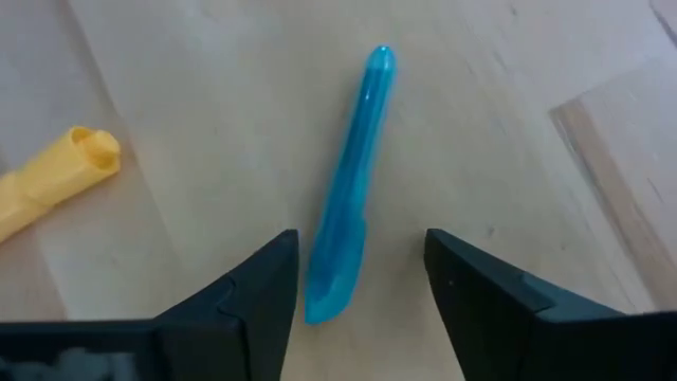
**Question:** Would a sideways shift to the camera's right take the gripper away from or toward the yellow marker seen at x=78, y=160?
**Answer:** away from

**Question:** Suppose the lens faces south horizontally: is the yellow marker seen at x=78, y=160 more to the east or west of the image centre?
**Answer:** east

